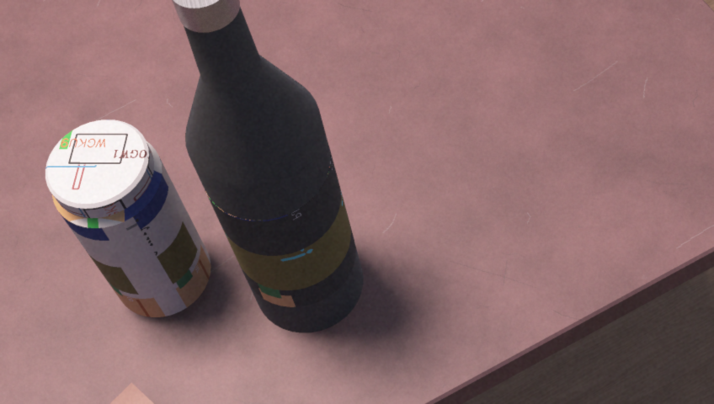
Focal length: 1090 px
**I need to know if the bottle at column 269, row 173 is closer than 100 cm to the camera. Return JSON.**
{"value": true}

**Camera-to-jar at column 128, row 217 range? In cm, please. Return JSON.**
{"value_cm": 65.0}

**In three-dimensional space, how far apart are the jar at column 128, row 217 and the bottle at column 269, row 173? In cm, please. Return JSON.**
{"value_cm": 11.7}

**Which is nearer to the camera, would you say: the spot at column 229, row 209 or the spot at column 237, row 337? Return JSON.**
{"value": "spot at column 229, row 209"}

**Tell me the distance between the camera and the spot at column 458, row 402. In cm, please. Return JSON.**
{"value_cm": 72.3}

